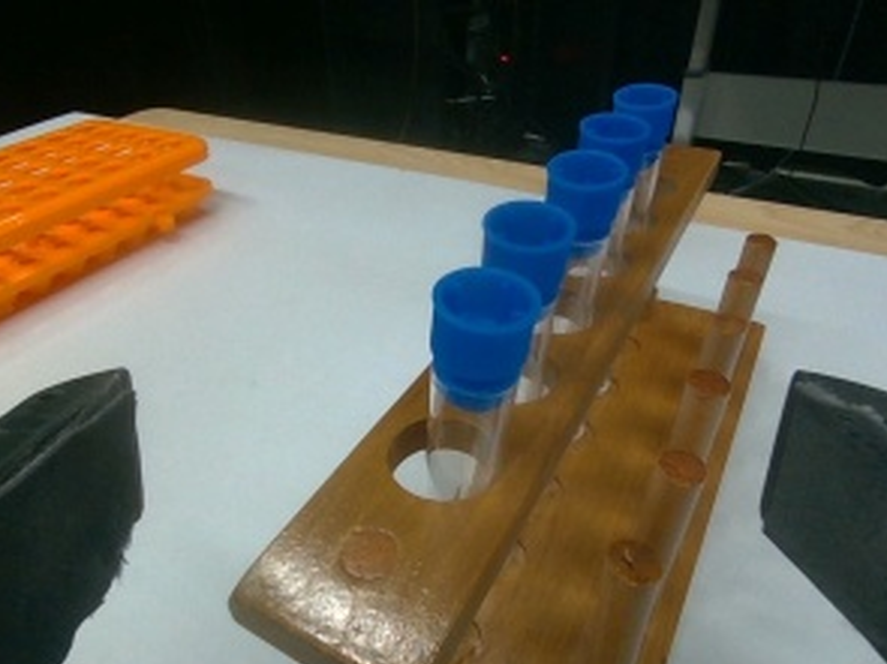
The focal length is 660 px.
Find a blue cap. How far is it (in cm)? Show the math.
Position in the image: (485, 295)
Edges: (430, 335), (526, 342)
Size in pixels = √((526 − 430)² + (342 − 335)²) = 96 px
Physical size ≈ 1.4 cm
Depth = focal length × physical size ÷ size in pixels = 660 × 1.4 ÷ 96 = 9.6 cm
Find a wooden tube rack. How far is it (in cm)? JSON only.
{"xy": [425, 596], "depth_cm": 10.4}
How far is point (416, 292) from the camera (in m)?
0.341
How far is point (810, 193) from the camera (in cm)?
178.6
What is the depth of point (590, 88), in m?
1.655
